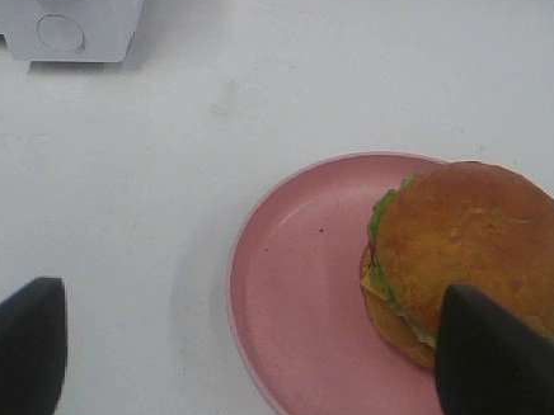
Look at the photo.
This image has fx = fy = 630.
[INFO] distance between the spot at x=99, y=256 and the spot at x=430, y=199 (inches): 8.5
[INFO] the spot at x=277, y=88 depth (from camera) (inches): 20.3
[INFO] Distance (the spot at x=228, y=133, the spot at x=277, y=88) (inches): 2.6
[INFO] distance camera to the spot at x=153, y=37 (inches): 21.9
[INFO] farther from camera (the spot at x=352, y=10 vs the spot at x=228, y=133): spot at x=352, y=10
[INFO] depth at the spot at x=430, y=199 (inches): 12.8
